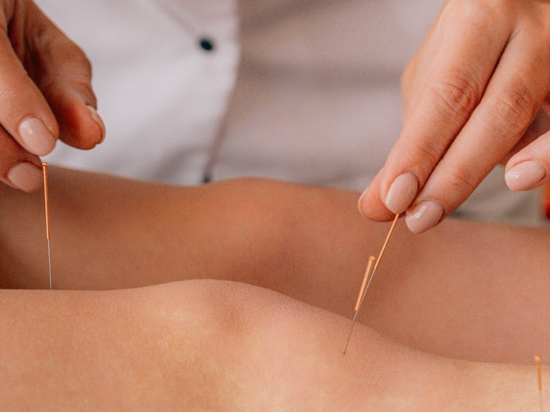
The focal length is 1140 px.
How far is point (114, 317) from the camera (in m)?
0.314
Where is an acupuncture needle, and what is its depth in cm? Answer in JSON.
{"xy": [369, 279], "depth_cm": 38.2}
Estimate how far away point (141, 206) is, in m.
0.396
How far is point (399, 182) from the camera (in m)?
0.348
